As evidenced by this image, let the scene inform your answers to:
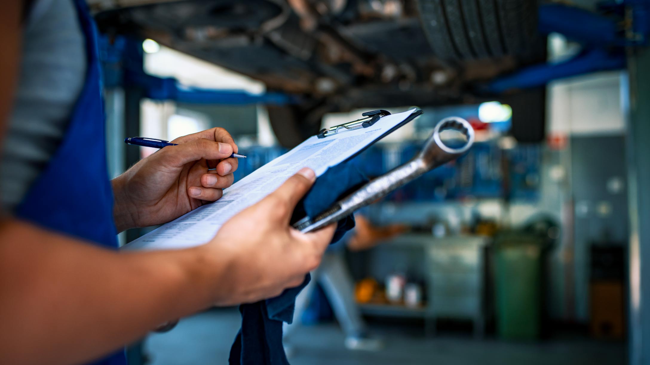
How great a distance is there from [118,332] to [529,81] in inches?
112

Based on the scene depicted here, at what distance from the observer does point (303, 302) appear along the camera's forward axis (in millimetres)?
3627

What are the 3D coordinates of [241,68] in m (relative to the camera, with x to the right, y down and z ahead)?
(-0.57, -0.77, 3.04)

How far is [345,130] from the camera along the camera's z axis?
79 centimetres

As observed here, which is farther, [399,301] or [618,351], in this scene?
[399,301]

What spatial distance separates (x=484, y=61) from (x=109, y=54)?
2227 mm

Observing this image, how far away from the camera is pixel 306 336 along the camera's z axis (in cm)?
468

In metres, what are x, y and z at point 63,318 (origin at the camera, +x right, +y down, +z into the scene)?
(-0.20, 0.10, 0.35)

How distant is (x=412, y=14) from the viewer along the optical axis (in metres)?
2.17

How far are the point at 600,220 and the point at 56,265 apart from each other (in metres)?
5.74

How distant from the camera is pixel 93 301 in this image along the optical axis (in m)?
0.36

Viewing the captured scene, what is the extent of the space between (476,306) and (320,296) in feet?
5.70

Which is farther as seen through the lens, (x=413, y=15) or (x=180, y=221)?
(x=413, y=15)

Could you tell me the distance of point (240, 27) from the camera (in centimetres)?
236

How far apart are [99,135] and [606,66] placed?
2681mm

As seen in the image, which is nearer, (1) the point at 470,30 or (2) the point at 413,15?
(1) the point at 470,30

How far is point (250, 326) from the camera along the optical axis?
72 cm

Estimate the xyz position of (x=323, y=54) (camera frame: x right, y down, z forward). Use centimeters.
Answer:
(-1, -84, 292)

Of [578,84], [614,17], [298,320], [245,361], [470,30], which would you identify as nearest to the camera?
[245,361]

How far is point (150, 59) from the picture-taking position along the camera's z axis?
296 inches

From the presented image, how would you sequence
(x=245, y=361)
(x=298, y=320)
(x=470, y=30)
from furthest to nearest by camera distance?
(x=298, y=320) → (x=470, y=30) → (x=245, y=361)

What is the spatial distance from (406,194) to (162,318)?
5.33 metres

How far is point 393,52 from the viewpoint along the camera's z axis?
268cm
